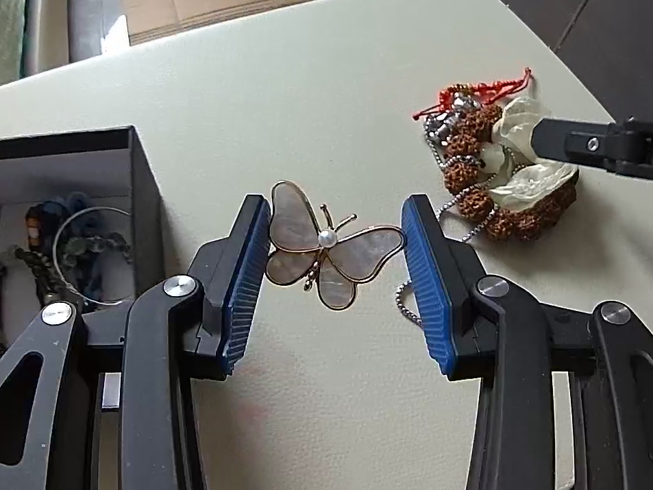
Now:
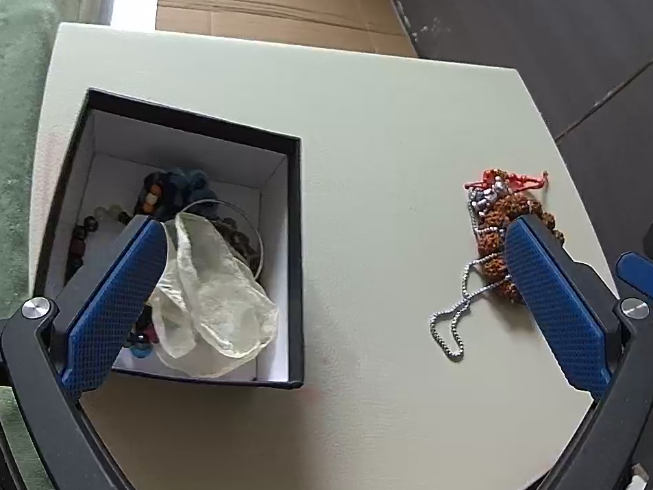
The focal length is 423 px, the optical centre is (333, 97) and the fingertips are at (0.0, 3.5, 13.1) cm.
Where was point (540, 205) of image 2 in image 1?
[522, 108]
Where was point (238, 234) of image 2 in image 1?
[124, 247]
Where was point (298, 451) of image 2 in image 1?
[249, 479]
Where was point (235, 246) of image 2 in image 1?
[124, 260]
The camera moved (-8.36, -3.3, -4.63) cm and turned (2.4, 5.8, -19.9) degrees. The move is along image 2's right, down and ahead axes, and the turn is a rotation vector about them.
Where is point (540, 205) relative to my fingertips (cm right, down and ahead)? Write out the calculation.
Match in image 1: (522, 108)
Lens distortion: too large to triangulate
Depth by eye ≈ 30.3 cm
Right of the camera ≈ 16.7 cm
Down from the camera ≈ 8.7 cm
From the fingertips = (right, down, depth) − fingertips = (16.7, 8.7, 30.3) − (0.0, 3.5, 13.1) = (16.7, 5.2, 17.2) cm
If I closed now, would that point be between the fingertips? no
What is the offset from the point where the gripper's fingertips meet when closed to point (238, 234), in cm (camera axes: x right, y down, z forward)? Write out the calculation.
Match in image 1: (124, 247)
Lens distortion: too large to triangulate
Depth by eye ≈ 20.0 cm
Right of the camera ≈ -4.8 cm
Down from the camera ≈ 6.9 cm
From the fingertips = (right, down, depth) − fingertips = (-4.8, 6.9, 20.0) − (0.0, 3.5, 13.1) = (-4.8, 3.4, 6.9) cm
If I closed now, would that point be between the fingertips? no
